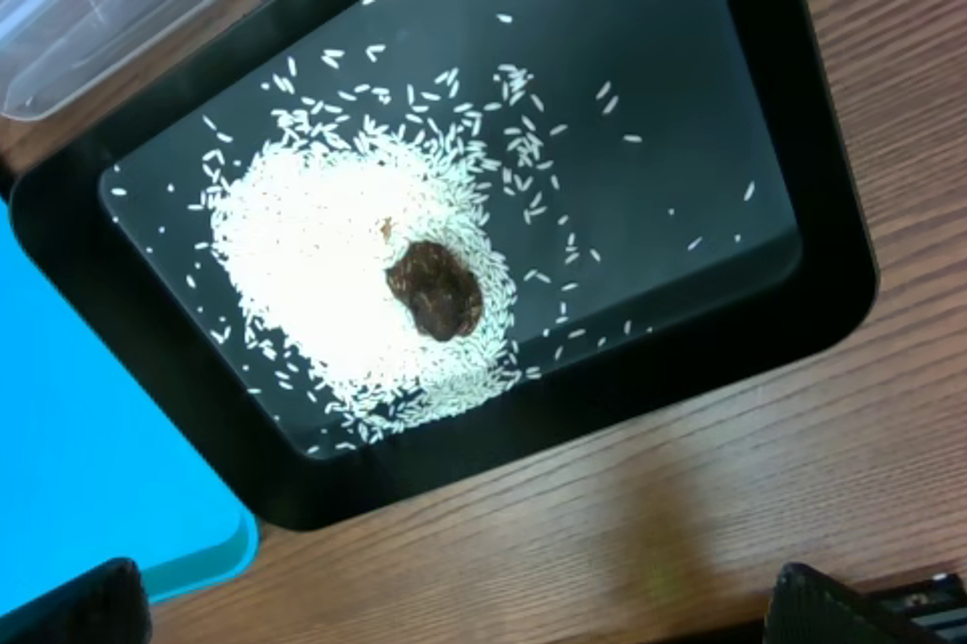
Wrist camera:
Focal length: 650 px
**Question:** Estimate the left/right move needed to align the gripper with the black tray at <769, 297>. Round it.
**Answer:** Laterally, the black tray at <769, 297> lies away from the gripper tips by 12 centimetres right.

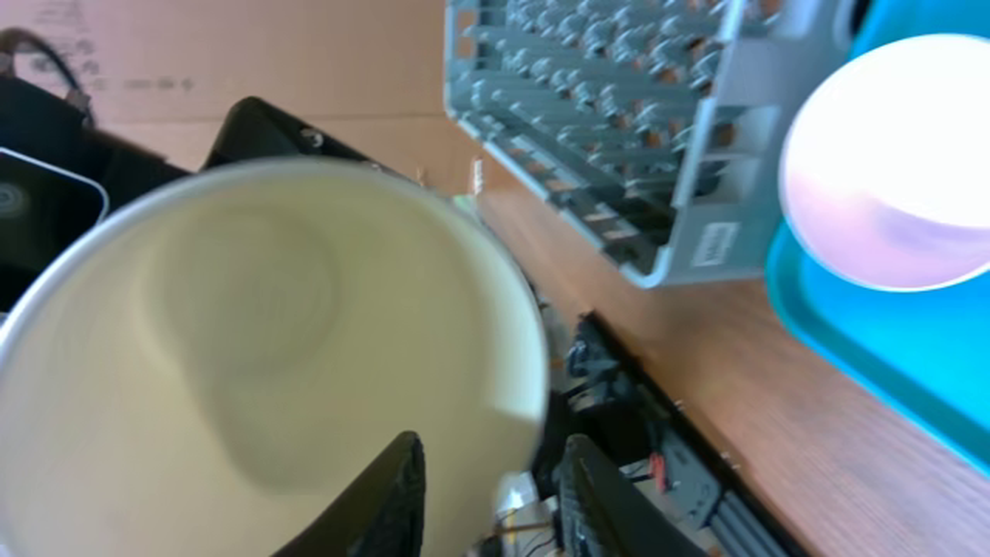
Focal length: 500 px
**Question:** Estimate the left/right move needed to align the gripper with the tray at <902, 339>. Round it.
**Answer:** Laterally, the tray at <902, 339> lies away from the gripper tips by 24 centimetres right.

